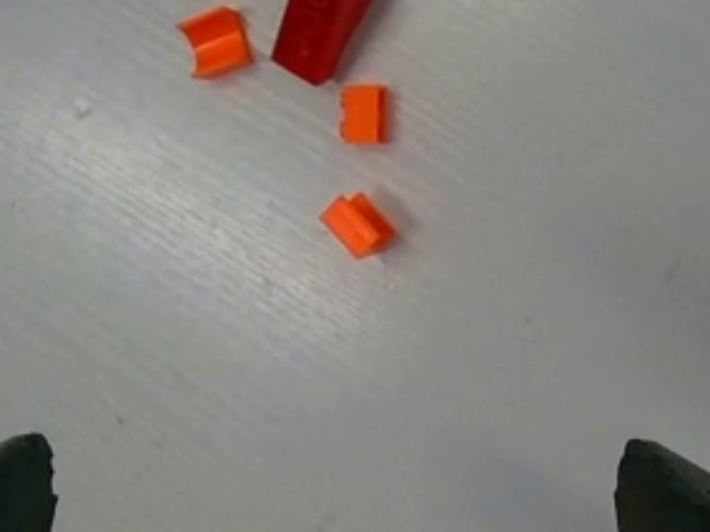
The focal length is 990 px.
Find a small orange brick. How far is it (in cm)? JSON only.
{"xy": [355, 219], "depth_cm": 26.6}
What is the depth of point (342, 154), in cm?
27.9
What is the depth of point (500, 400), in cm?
27.7
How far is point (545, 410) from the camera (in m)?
0.274
